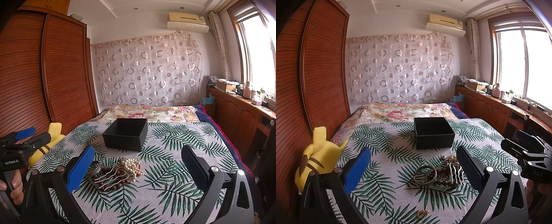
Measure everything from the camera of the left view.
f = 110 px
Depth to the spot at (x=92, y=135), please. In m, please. Approximately 0.440 m
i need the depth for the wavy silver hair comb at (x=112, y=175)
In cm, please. Approximately 21.4 cm
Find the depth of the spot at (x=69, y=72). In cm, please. Approximately 97.1 cm
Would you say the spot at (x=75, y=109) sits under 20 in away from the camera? No
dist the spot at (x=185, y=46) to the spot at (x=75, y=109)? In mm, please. Approximately 2220 mm
